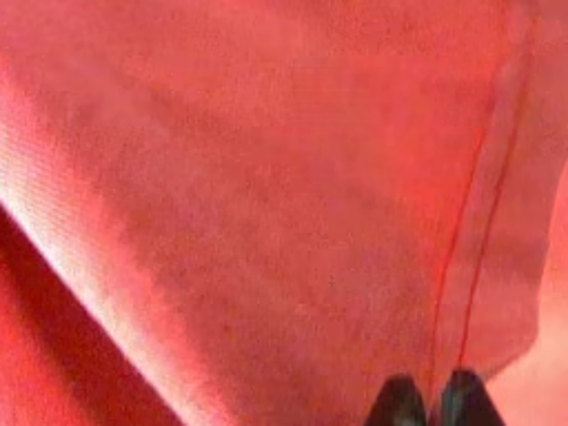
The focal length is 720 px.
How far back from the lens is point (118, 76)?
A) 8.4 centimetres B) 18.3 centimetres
B
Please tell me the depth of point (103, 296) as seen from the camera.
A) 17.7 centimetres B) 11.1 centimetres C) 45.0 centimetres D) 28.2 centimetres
A
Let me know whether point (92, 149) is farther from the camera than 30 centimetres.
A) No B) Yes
A
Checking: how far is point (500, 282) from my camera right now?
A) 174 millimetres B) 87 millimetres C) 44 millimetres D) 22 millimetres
A
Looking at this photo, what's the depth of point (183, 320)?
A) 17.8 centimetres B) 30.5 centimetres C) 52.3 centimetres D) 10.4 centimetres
A
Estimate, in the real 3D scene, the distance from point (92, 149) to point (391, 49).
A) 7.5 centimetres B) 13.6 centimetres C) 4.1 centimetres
A
